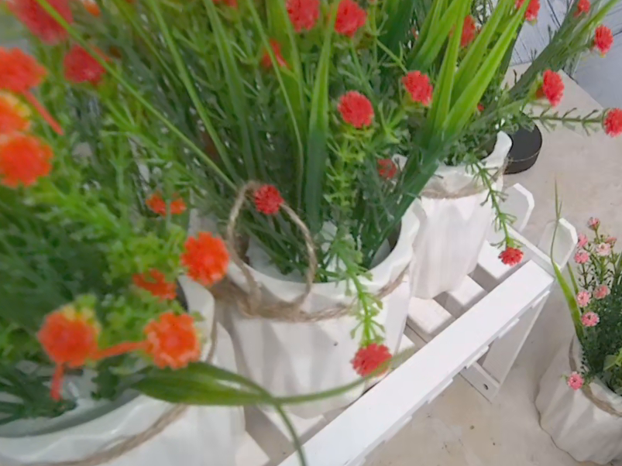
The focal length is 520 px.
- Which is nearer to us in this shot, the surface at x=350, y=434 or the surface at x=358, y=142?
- the surface at x=358, y=142
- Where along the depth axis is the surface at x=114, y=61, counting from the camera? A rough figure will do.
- 14 cm
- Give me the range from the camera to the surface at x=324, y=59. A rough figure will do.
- 13 cm
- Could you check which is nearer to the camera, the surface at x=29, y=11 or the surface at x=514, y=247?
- the surface at x=29, y=11
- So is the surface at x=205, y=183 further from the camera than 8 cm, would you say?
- yes
